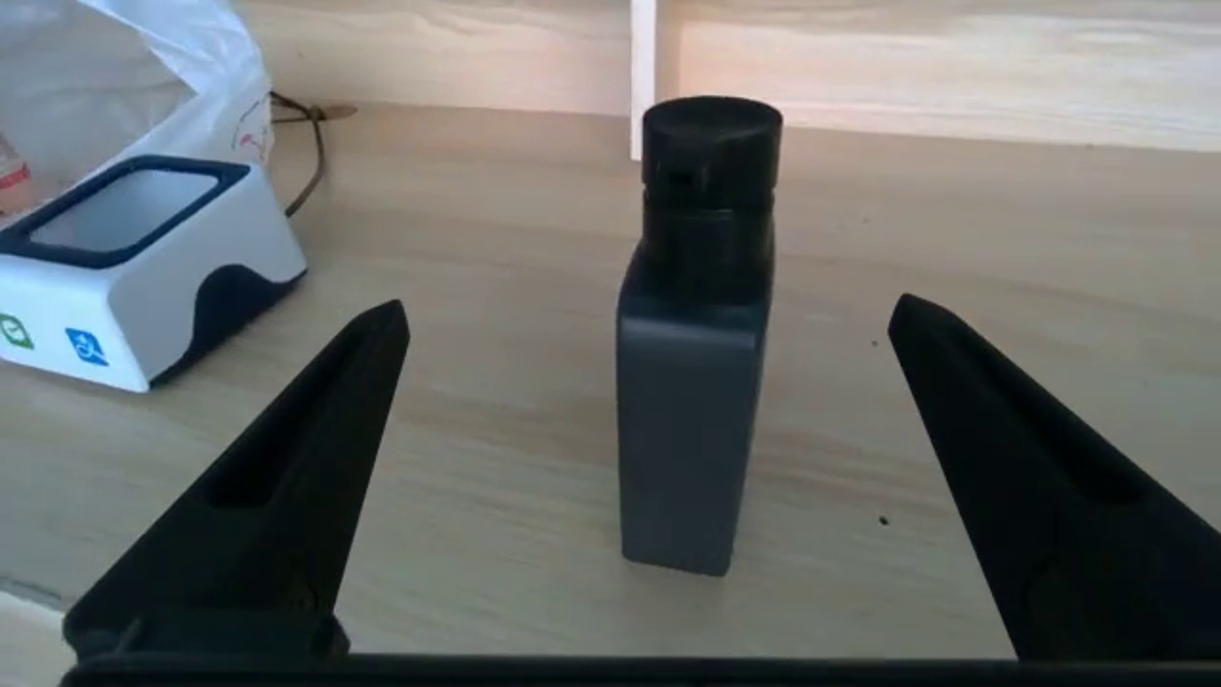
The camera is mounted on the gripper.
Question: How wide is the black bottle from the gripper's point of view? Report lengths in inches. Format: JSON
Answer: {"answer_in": 1.3}

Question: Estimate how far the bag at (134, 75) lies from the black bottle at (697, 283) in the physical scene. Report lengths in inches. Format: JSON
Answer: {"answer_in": 25.3}

